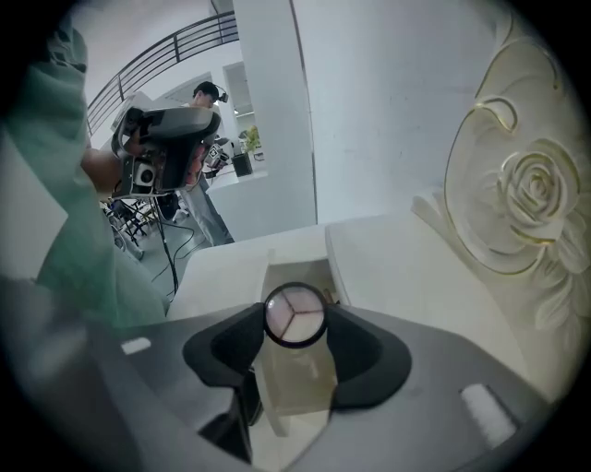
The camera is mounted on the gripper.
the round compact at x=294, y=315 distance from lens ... 9.8 centimetres.
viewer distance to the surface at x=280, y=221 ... 89.2 centimetres.
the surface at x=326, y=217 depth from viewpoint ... 69.2 centimetres.
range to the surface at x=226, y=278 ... 23.0 centimetres.
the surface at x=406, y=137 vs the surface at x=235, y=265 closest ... The surface at x=406, y=137.
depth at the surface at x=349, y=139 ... 31.1 centimetres.
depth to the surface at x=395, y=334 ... 5.0 centimetres.
